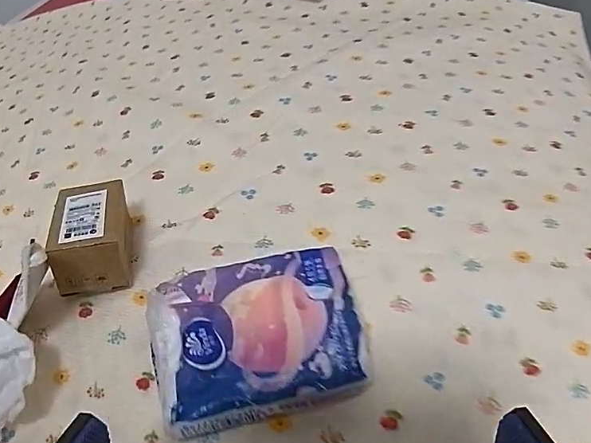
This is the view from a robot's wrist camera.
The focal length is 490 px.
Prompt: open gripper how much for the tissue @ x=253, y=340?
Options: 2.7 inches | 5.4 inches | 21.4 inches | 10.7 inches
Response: 2.7 inches

